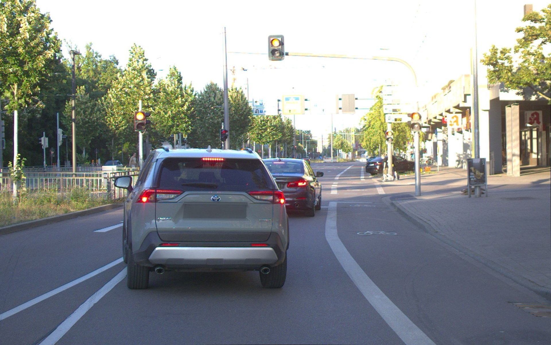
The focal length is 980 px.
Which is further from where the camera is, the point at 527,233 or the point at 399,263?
the point at 527,233

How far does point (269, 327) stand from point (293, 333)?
0.39 metres

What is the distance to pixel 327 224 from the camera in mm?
22399

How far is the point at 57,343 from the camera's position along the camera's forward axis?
8.33 m

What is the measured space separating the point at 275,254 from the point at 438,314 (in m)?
1.84

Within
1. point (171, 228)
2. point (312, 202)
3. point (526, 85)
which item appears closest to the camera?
point (171, 228)

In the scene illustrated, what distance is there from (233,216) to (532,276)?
4706 mm

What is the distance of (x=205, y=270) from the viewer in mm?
10498

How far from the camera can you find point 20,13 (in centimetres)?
2632

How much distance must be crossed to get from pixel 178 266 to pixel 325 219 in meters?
14.1

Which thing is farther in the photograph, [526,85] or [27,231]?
[526,85]

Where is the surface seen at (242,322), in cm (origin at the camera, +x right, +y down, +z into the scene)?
(-30, 149, 966)

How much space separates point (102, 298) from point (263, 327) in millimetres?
2406

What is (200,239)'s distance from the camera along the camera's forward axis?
34.5 ft

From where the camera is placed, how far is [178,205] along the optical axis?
34.3ft

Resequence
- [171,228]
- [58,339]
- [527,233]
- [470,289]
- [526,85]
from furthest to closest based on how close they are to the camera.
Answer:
[526,85], [527,233], [470,289], [171,228], [58,339]

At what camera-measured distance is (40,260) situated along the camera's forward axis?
14574mm

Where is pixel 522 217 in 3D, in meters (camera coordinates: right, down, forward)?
(5.56, 1.07, 22.02)

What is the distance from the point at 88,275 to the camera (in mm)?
12997

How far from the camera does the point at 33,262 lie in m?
14.3

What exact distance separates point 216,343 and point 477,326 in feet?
8.63

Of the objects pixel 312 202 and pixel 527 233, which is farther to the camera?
pixel 312 202

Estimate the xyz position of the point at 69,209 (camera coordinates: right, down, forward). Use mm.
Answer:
(-5112, 999, 24604)
